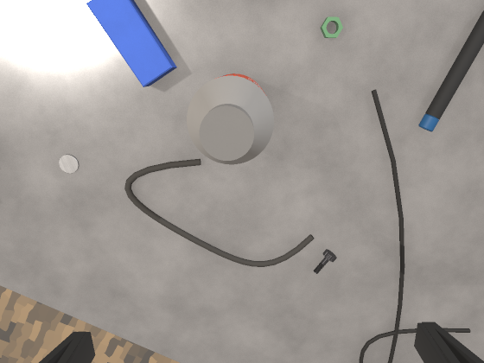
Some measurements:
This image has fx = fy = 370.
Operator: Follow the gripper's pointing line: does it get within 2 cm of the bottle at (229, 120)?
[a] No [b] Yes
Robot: [a]
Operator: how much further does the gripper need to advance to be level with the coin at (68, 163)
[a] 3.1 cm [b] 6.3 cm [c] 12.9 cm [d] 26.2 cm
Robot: [d]
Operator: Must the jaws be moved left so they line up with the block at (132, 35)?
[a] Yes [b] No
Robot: [a]
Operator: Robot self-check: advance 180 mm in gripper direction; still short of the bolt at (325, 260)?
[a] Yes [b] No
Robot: [a]
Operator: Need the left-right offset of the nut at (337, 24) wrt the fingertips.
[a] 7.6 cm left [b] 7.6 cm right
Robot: [b]
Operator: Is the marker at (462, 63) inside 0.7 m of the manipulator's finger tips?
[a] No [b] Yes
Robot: [b]
